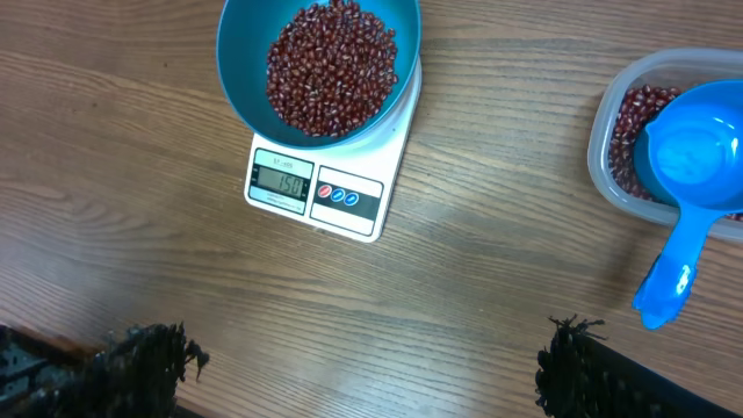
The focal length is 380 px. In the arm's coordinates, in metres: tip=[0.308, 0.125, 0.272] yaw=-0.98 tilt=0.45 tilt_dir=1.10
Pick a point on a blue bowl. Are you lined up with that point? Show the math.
Blue bowl: at (253, 21)
Spot straight below the gripper: (435, 232)
Error right in the image: about -0.155 m
Error up in the image: about 0.188 m
Image right, in the arm's axes = (cos(yaw), sin(yaw)) = (cos(-0.98), sin(-0.98)) = (0.557, -0.830)
Image up, in the arm's axes = (-sin(yaw), cos(yaw)) = (0.830, 0.557)
Move = error right * image right + error up * image up = -0.155 * (0.557, -0.830) + 0.188 * (0.830, 0.557) = (0.070, 0.233) m
Target = tip + move = (0.308, 0.125) + (0.070, 0.233) = (0.378, 0.358) m
Length of the move = sqrt(0.070^2 + 0.233^2) = 0.243 m
Lined up (within 0.02 m)? 0.243 >= 0.02, so no
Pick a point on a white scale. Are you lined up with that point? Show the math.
White scale: at (326, 186)
Spot straight below the gripper: (435, 232)
Error right in the image: about -0.106 m
Error up in the image: about 0.045 m
Image right, in the arm's axes = (cos(yaw), sin(yaw)) = (cos(-0.98), sin(-0.98)) = (0.557, -0.830)
Image up, in the arm's axes = (-sin(yaw), cos(yaw)) = (0.830, 0.557)
Move = error right * image right + error up * image up = -0.106 * (0.557, -0.830) + 0.045 * (0.830, 0.557) = (-0.022, 0.113) m
Target = tip + move = (0.308, 0.125) + (-0.022, 0.113) = (0.286, 0.238) m
Length of the move = sqrt((-0.022)^2 + 0.113^2) = 0.115 m
Lined up (within 0.02 m)? 0.115 >= 0.02, so no
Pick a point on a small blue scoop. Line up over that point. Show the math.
Small blue scoop: at (687, 152)
Spot straight below the gripper: (435, 232)
Error right in the image: about 0.192 m
Error up in the image: about 0.071 m
Image right, in the arm's axes = (cos(yaw), sin(yaw)) = (cos(-0.98), sin(-0.98)) = (0.557, -0.830)
Image up, in the arm's axes = (-sin(yaw), cos(yaw)) = (0.830, 0.557)
Move = error right * image right + error up * image up = 0.192 * (0.557, -0.830) + 0.071 * (0.830, 0.557) = (0.166, -0.120) m
Target = tip + move = (0.308, 0.125) + (0.166, -0.120) = (0.474, 0.005) m
Length of the move = sqrt(0.166^2 + (-0.120)^2) = 0.205 m
Lined up to begin with (within 0.02 m)? 0.205 >= 0.02, so no
